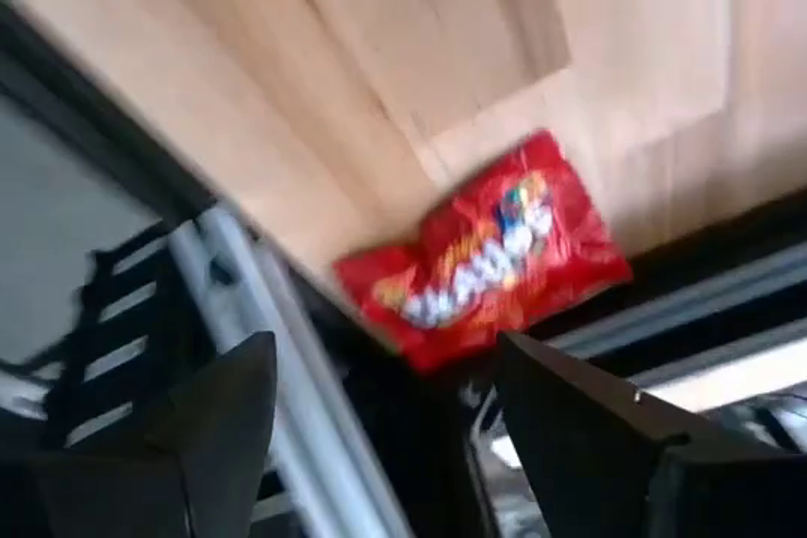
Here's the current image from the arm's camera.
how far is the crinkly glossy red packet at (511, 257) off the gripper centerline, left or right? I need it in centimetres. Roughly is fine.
Right by 4 centimetres
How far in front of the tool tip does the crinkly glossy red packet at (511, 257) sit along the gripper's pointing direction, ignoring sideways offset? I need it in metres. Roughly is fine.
About 0.04 metres
